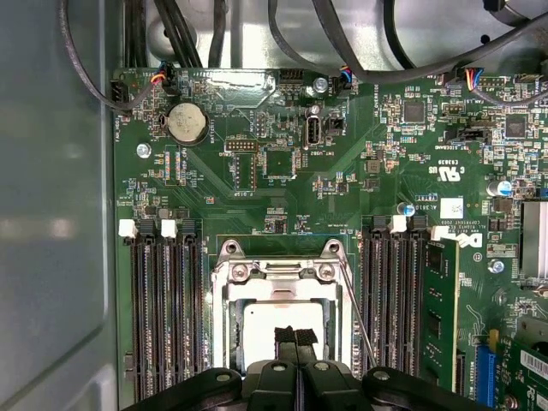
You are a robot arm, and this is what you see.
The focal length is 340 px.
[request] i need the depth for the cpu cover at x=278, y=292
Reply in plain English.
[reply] 0.179 meters, roughly.
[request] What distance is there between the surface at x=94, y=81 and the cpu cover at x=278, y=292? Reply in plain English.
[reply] Estimated: 0.140 meters.
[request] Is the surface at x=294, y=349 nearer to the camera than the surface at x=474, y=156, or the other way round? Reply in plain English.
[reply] It's the surface at x=294, y=349.
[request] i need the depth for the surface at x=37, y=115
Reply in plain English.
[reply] Somewhere near 0.122 meters.
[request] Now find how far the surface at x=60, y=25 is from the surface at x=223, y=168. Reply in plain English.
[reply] My estimate is 0.092 meters.
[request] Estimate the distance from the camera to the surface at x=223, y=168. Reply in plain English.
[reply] Roughly 0.182 meters from the viewpoint.
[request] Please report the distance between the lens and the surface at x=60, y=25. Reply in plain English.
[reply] 0.136 meters, roughly.
